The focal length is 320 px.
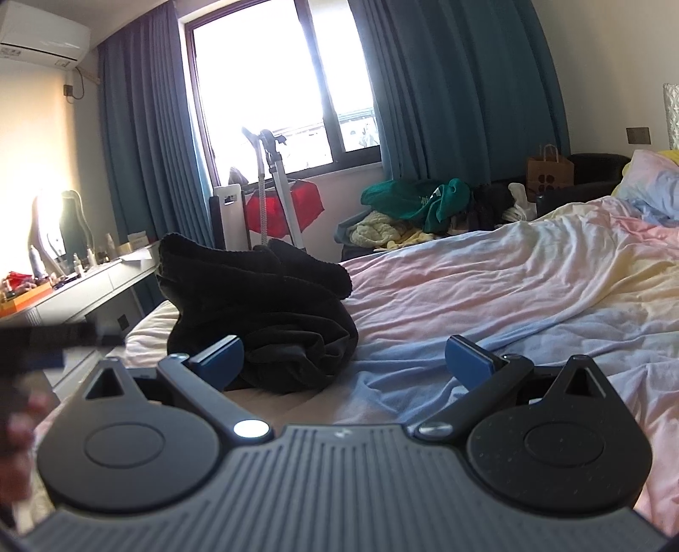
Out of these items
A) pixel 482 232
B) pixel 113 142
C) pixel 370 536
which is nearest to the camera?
pixel 370 536

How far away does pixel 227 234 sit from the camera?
1157mm

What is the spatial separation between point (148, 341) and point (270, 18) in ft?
7.020

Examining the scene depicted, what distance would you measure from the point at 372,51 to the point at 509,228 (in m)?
1.383

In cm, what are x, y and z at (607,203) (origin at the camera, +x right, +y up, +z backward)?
(74.9, 17.6, -66.3)

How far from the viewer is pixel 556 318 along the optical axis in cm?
36.9

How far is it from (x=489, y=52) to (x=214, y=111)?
5.926ft

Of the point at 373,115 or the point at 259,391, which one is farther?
the point at 373,115

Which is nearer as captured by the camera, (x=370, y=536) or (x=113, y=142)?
(x=370, y=536)

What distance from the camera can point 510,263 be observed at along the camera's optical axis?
0.574 meters

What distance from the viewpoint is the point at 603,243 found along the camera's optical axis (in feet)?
1.734

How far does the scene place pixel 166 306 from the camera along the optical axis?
0.690 metres

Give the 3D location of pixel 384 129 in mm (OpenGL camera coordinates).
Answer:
(209, 741, -1614)

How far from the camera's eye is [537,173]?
1.438 m

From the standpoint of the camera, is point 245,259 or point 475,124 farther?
point 475,124

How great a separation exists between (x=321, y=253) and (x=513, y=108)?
1.473 meters

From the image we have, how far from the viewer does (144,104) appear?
1.569 meters

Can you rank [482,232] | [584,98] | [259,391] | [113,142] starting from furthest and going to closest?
1. [113,142]
2. [584,98]
3. [482,232]
4. [259,391]

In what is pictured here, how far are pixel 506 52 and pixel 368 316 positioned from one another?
1.906 m

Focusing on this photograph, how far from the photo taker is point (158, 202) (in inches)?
69.28

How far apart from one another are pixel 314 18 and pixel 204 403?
227.5cm

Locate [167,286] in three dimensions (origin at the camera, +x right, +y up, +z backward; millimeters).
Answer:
(-278, -34, -438)

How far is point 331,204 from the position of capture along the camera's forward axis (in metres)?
1.827
